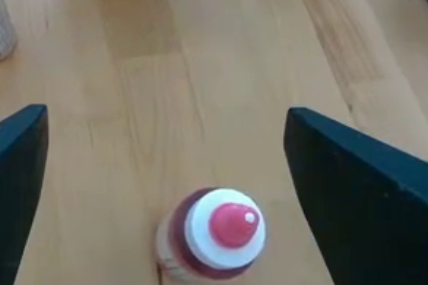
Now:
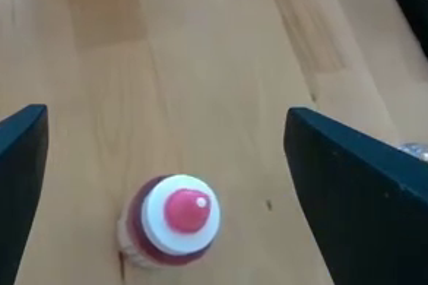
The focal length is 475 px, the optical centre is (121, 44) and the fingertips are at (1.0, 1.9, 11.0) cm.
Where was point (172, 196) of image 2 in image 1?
[218, 210]
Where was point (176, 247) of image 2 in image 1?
[220, 261]
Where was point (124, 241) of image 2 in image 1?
[164, 254]
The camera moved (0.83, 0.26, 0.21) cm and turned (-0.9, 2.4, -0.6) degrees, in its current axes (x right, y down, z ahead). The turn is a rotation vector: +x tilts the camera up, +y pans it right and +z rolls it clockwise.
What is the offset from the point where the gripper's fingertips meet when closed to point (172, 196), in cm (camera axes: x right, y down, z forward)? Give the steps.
Same point in image 1: (218, 210)
Lens distortion: small
Corrected for the turn = (218, 210) rotated by (0.9, -2.4, 0.6) degrees = (195, 201)
Shift in x = 195 - 172 = 23 px
Pixels from centre = 195 - 121 = 74 px
Depth = (focal length * move right - pixels from centre * move ahead) / shift = (475 * 0.83 - 74 * 0.21) / 23 = (394.25 - 15.54) / 23 = 378.71 / 23 = 16.5 cm
Right of the camera = (x - centre x) * depth / focal length = (172 - 121) * 16.5 / 475 = 1.8 cm
Down from the camera = (y - centre y) * depth / focal length = (196 - 44) * 16.5 / 475 = 5.3 cm
From the fingertips = (right, down, depth) - fingertips = (1.8, 5.3, 16.5) - (1.0, 1.9, 11.0) = (0.8, 3.4, 5.5) cm
Between the fingers? no
